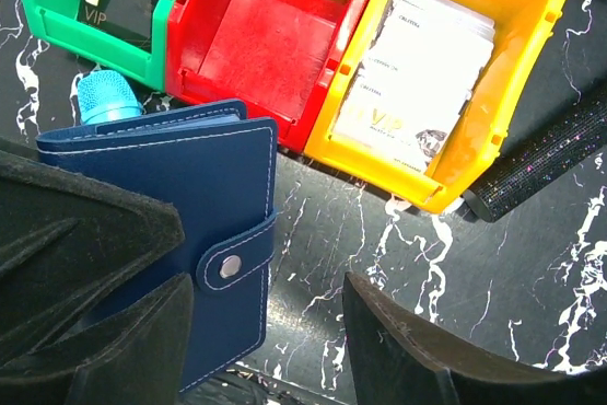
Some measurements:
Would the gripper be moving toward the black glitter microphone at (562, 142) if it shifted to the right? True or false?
True
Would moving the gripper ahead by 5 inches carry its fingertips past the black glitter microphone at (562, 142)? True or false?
False
